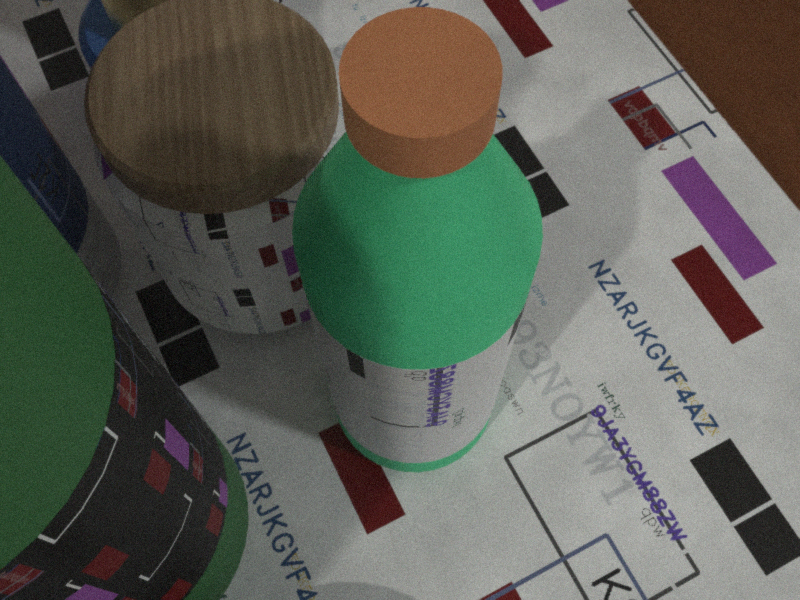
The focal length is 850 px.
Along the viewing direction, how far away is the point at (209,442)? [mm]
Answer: 258
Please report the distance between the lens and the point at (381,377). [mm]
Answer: 221
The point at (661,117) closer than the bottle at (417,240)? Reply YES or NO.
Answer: NO.
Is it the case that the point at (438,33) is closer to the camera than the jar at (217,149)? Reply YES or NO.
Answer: YES.
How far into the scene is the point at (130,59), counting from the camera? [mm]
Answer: 262
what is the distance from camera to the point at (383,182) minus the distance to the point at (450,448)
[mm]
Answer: -124
